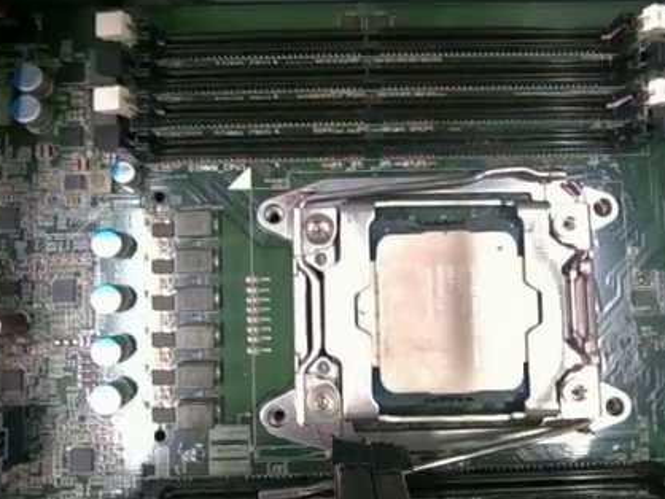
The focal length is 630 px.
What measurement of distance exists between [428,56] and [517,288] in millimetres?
72

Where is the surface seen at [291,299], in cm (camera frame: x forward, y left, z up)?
(17.9, 1.1, -1.4)

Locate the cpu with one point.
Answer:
(447,312)

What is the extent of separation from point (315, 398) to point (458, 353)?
41 millimetres

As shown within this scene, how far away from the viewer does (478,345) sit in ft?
0.565

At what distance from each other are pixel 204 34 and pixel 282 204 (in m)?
0.054

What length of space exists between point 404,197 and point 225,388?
0.241ft

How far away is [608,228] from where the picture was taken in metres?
0.183

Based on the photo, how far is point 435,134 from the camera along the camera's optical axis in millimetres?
181

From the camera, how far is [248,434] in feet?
0.578

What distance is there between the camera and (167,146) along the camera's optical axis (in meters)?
0.177

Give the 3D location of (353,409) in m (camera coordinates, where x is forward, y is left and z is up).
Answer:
(0.172, -0.006, -0.043)

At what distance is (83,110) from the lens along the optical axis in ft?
0.595

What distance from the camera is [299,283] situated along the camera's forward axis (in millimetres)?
176

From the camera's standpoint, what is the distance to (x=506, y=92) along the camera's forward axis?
184 millimetres
